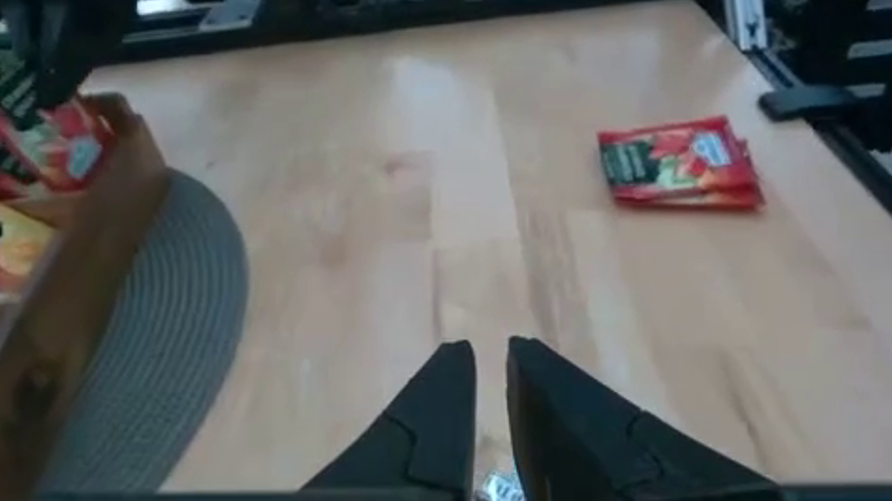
**the red strawberry sachet at 678,166 how wide
Tell me briefly.**
75mm wide.

